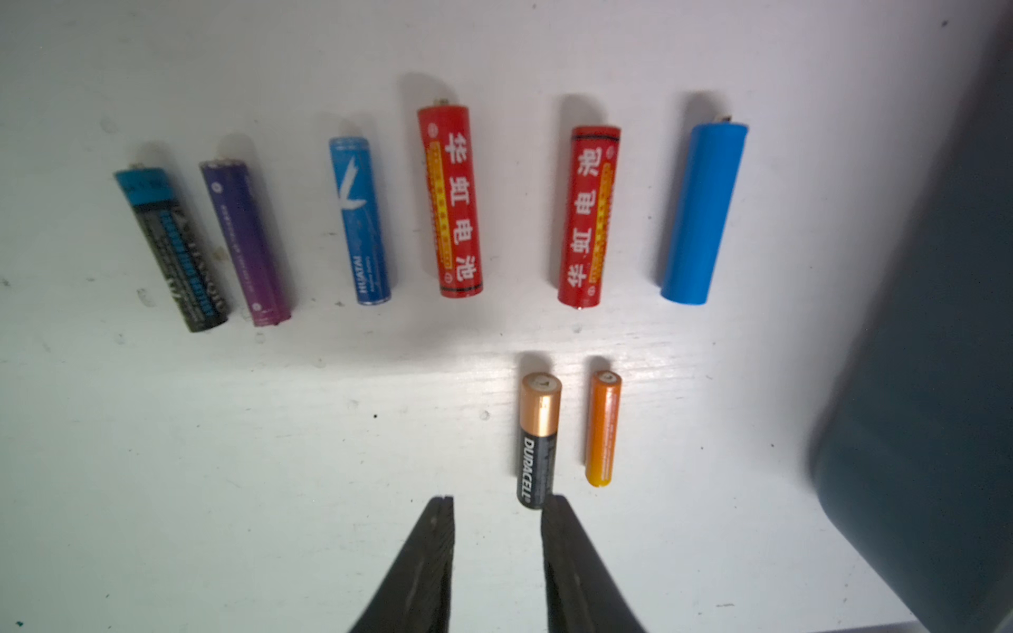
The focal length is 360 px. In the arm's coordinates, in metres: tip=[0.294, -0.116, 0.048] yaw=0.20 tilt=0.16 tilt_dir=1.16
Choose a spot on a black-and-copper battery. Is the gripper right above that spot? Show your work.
Black-and-copper battery: pixel (538, 438)
Spot straight below the gripper: (493, 417)
Error right in the image ≈ 0.015 m
Error up in the image ≈ 0.000 m
Image right, in the arm's axes = (cos(yaw), sin(yaw)) = (cos(0.20), sin(0.20)) = (0.980, 0.199)
Image up, in the arm's axes = (-sin(yaw), cos(yaw)) = (-0.199, 0.980)
Move = error right * image right + error up * image up = 0.015 * (0.980, 0.199) + 0.000 * (-0.199, 0.980) = (0.015, 0.003) m
Target = tip + move = (0.294, -0.116) + (0.015, 0.003) = (0.309, -0.113) m
Length of the move = sqrt(0.015^2 + 0.003^2) = 0.015 m
Lined up (within 0.02 m)? 0.015 < 0.02, so yes
